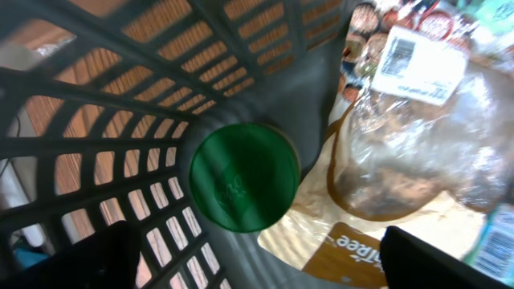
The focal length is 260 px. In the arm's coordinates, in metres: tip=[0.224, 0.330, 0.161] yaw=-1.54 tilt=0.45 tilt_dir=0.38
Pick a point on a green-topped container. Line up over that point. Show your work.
Green-topped container: at (245, 165)
Spot straight below the gripper: (272, 199)
Gap right in the picture ≈ -0.016 m
Gap up in the picture ≈ 0.020 m
Picture right, in the arm's axes = (cos(yaw), sin(yaw)) = (cos(-1.54), sin(-1.54)) = (0.031, -1.000)
Picture up, in the arm's axes = (-sin(yaw), cos(yaw)) = (1.000, 0.031)
Move = gap right × picture right + gap up × picture up = -0.016 × (0.031, -1.000) + 0.020 × (1.000, 0.031) = (0.020, 0.017) m
Goal = tip + move = (0.224, 0.330) + (0.020, 0.017) = (0.244, 0.347) m
Distance to move = √(0.020² + 0.017²) = 0.026 m
Lined up before the move (within 0.02 m)? 0.026 ≥ 0.02, so no
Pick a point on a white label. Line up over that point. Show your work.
White label: at (422, 65)
Spot straight below the gripper: (272, 199)
Gap right in the picture ≈ 0.092 m
Gap up in the picture ≈ 0.083 m
Picture right, in the arm's axes = (cos(yaw), sin(yaw)) = (cos(-1.54), sin(-1.54)) = (0.031, -1.000)
Picture up, in the arm's axes = (-sin(yaw), cos(yaw)) = (1.000, 0.031)
Move = gap right × picture right + gap up × picture up = 0.092 × (0.031, -1.000) + 0.083 × (1.000, 0.031) = (0.086, -0.089) m
Goal = tip + move = (0.224, 0.330) + (0.086, -0.089) = (0.310, 0.241) m
Distance to move = √(0.086² + (-0.089)²) = 0.124 m
Lined up before the move (within 0.02 m)? 0.124 ≥ 0.02, so no
